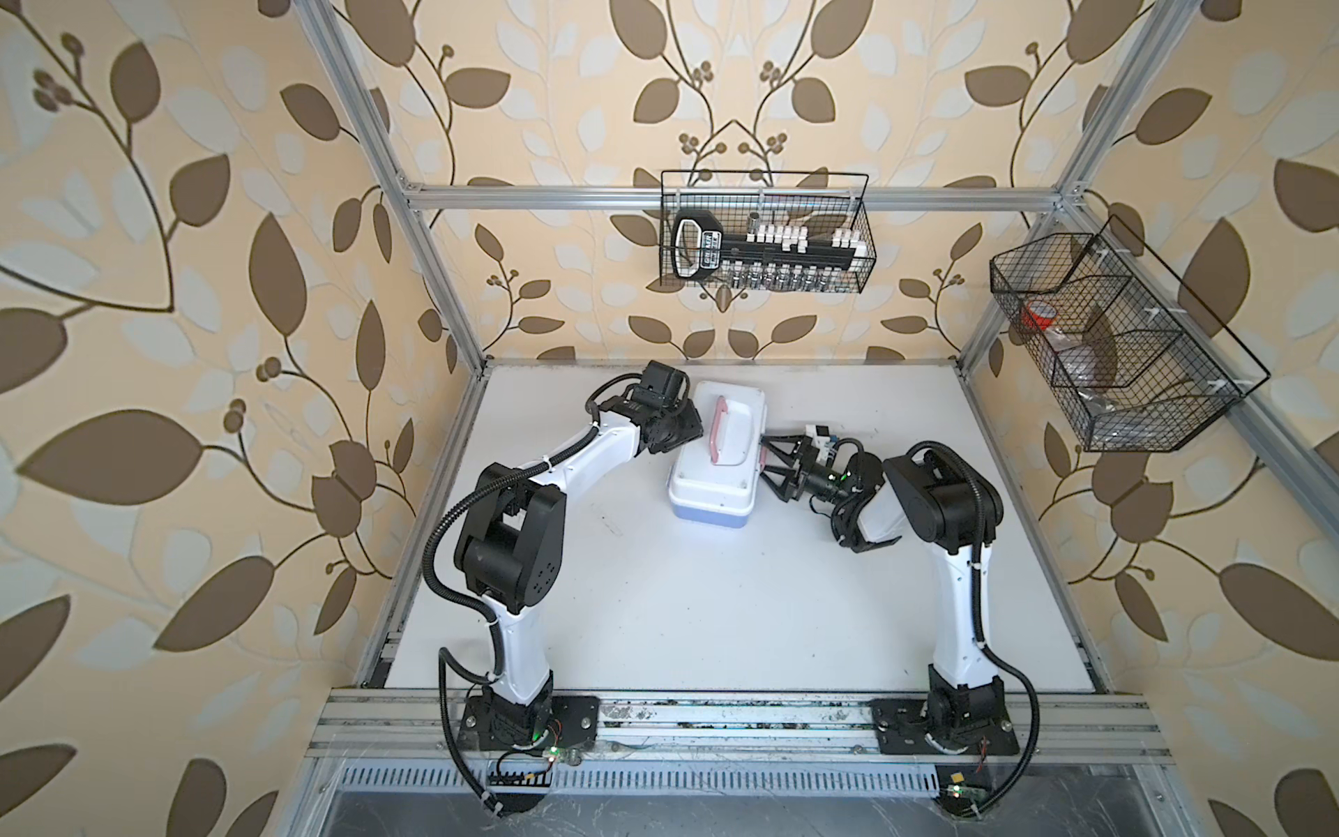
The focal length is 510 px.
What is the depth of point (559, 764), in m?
0.722
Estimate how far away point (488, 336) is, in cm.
121.3
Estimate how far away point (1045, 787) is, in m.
0.709
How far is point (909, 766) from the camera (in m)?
0.724
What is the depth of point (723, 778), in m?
0.720
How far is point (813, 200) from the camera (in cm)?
91.9
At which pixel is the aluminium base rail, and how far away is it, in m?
(349, 726), 0.765 m
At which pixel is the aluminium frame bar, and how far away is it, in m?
(646, 200), 0.914 m
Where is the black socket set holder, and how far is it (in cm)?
(763, 256), 85.1 cm
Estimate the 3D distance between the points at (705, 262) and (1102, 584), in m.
0.862
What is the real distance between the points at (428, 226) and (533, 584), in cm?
80.8
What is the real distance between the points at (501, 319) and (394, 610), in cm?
63.4
